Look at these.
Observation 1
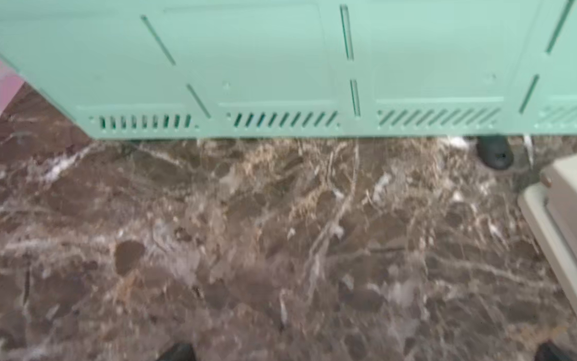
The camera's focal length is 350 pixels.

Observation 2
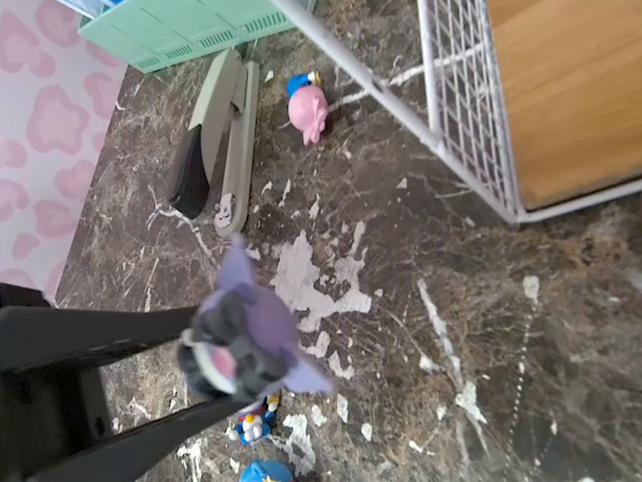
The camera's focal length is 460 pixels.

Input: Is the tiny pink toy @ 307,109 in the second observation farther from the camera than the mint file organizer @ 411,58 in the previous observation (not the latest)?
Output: Yes.
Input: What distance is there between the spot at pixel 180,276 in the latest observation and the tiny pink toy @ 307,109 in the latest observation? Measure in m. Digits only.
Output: 0.197
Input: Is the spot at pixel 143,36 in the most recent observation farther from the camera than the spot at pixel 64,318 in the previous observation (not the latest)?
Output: Yes.
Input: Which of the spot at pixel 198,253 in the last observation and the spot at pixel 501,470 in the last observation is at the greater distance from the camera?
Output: spot at pixel 198,253 in the last observation
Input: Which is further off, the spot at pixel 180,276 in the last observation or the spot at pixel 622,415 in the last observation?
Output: spot at pixel 180,276 in the last observation
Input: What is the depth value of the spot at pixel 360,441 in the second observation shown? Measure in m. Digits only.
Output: 0.250
